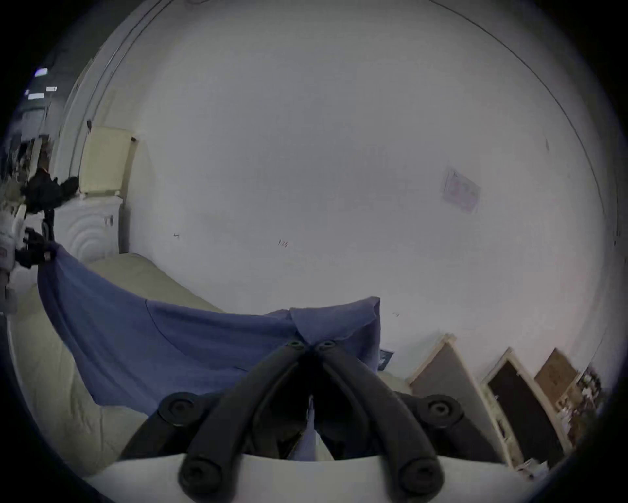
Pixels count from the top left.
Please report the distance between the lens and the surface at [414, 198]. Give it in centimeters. 68.2 centimeters.
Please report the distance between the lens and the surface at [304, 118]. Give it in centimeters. 66.4 centimeters.
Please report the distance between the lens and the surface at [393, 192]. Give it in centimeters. 69.0 centimeters.
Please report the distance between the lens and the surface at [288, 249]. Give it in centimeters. 80.1 centimeters.
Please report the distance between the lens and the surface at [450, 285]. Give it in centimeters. 73.4 centimeters.
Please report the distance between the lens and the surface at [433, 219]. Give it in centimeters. 68.9 centimeters.
